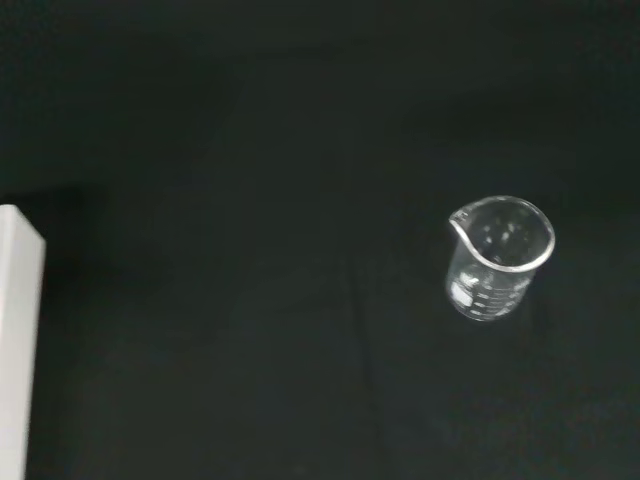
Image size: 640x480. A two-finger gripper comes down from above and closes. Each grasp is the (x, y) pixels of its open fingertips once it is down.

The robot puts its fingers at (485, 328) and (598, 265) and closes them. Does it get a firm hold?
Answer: No

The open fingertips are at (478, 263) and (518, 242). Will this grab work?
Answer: No

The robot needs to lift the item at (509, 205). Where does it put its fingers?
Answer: [[431, 226], [556, 277]]

